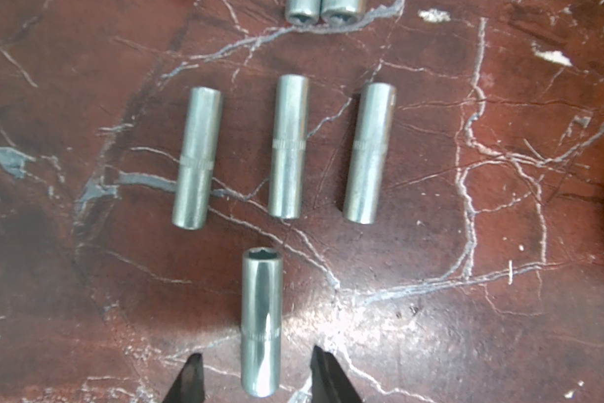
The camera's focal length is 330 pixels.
[INFO] fingertips to the long socket at (261, 324): 22 mm
